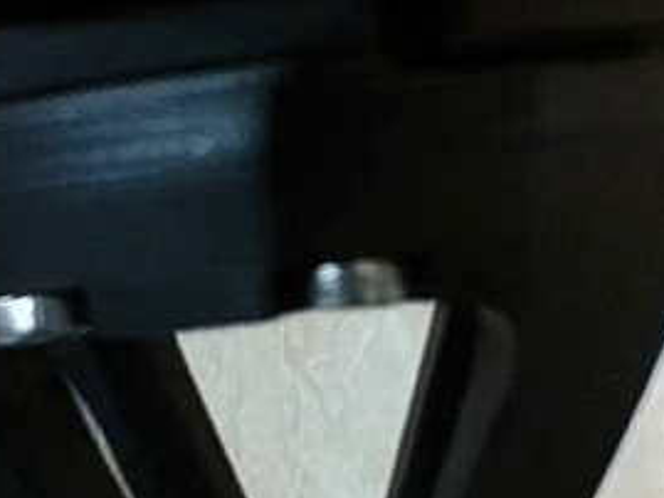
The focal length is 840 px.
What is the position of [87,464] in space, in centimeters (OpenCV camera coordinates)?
(-1.8, 1.6, 6.0)

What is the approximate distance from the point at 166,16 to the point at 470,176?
1.9 cm

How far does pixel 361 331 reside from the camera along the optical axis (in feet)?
1.349

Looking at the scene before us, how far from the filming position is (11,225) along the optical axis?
0.047 meters

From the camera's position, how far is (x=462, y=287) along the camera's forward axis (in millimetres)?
49

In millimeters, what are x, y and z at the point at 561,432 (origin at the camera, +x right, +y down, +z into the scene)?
(15, 12, 53)

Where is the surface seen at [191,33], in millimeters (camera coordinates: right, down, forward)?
(-8, -12, 45)

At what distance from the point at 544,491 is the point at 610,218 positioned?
20mm

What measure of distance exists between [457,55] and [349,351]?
1.229 feet

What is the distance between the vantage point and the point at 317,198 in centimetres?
4.6

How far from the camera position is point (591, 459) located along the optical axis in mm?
54

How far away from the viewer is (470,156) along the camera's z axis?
0.047 m

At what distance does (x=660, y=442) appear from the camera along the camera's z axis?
285mm

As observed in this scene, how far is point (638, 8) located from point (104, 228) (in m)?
0.033

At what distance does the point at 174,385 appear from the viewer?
0.094 m

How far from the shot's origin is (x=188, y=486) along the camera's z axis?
3.65 inches
